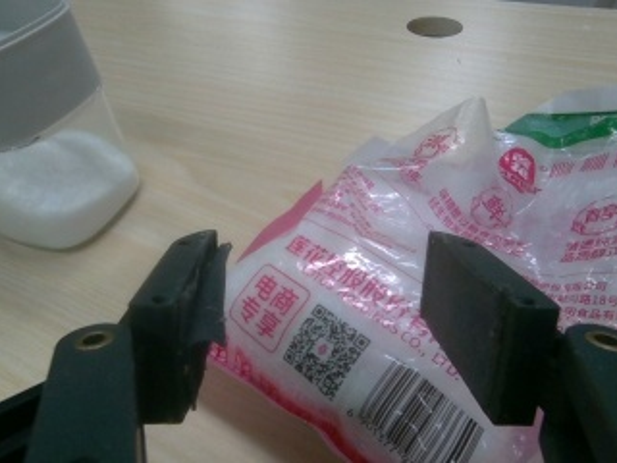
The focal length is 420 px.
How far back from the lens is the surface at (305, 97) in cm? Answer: The depth is 31.4 centimetres.
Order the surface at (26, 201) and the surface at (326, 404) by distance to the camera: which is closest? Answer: The surface at (326, 404) is in front.
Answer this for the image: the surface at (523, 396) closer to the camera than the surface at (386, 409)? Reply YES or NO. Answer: YES.
